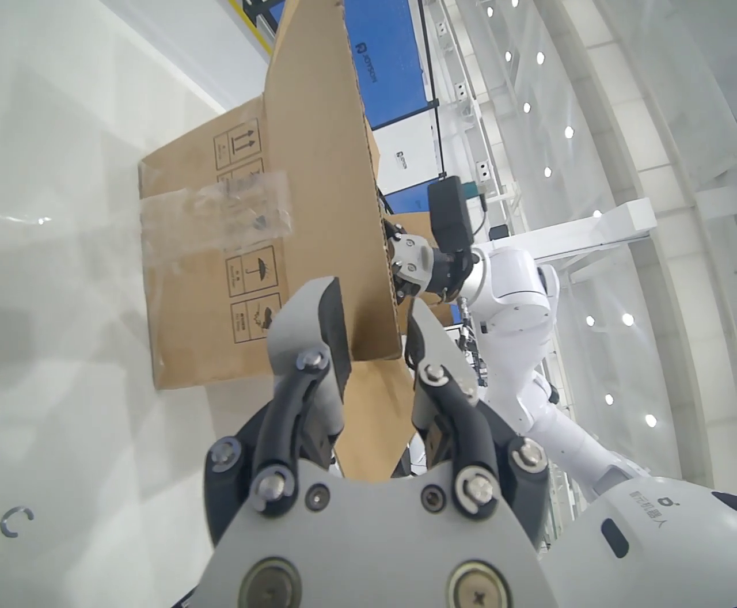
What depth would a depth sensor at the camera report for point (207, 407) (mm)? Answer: 294 millimeters
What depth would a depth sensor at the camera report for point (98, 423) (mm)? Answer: 200 millimeters
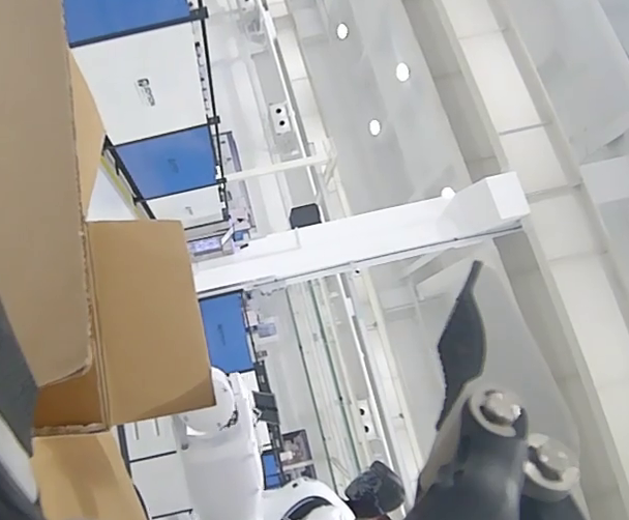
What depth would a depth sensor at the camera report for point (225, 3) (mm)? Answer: 6598 millimeters
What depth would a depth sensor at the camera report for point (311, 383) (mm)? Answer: 7251 millimeters
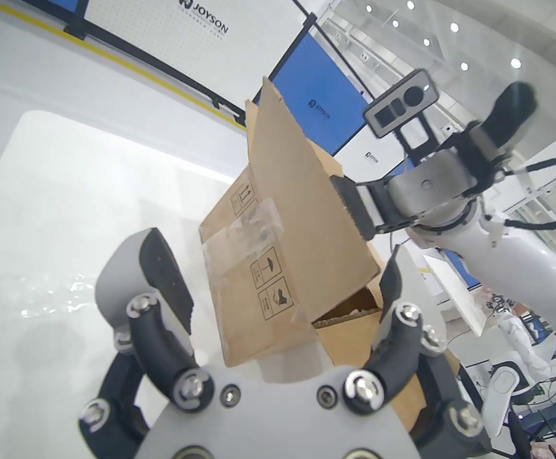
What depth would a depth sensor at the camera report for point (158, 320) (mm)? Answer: 71 millimeters
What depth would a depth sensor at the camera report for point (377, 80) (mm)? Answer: 5350 millimeters
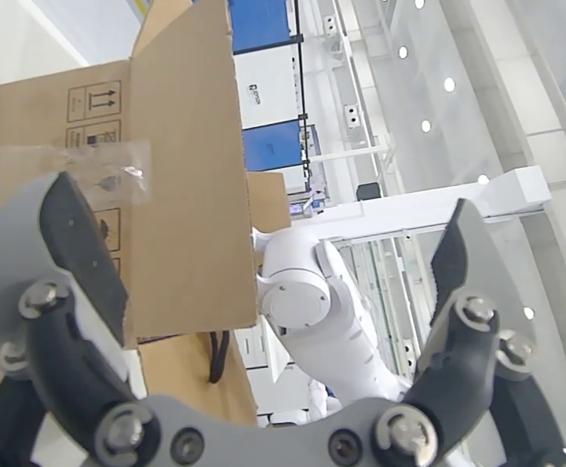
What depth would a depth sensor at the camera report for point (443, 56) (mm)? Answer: 5545 millimeters
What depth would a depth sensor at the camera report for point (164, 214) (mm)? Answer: 237 millimeters
